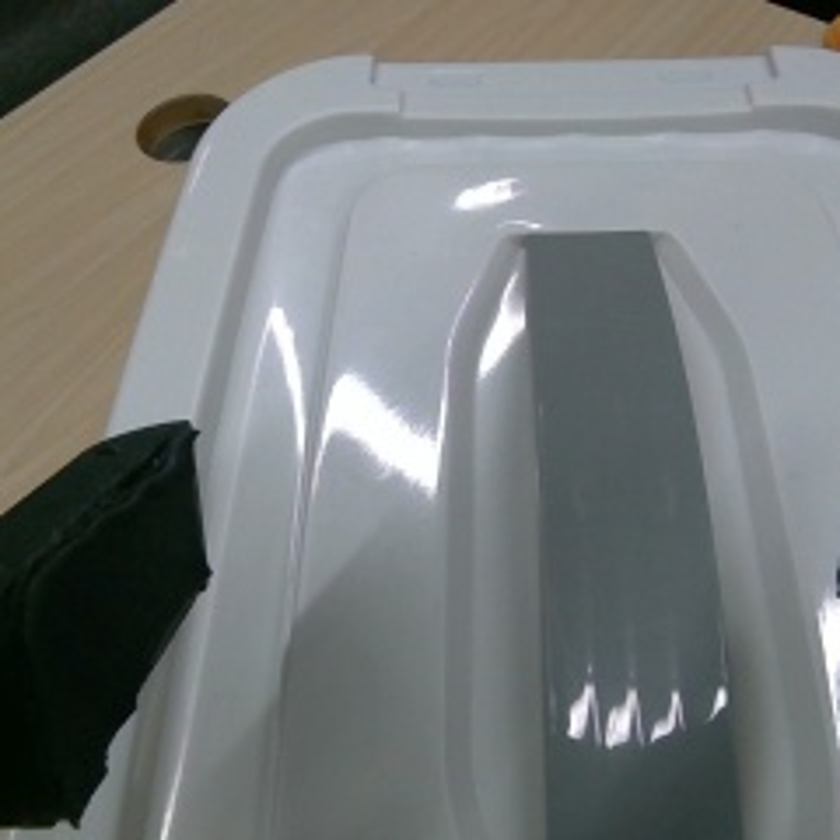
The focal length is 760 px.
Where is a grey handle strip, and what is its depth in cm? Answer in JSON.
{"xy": [642, 761], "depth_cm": 9.7}
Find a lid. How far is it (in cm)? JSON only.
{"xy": [348, 715], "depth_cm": 11.1}
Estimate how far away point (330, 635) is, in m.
0.117
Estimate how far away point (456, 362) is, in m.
0.139
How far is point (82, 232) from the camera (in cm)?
33.9
